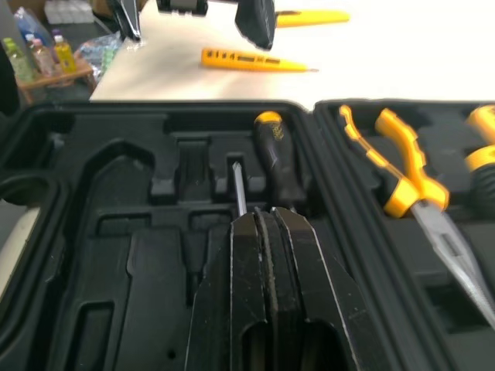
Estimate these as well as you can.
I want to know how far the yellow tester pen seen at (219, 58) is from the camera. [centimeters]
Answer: About 32.0 centimeters.
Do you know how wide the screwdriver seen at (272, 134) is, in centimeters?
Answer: I'd say 2.1 centimeters.
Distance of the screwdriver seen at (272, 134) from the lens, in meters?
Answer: Approximately 0.201 meters.
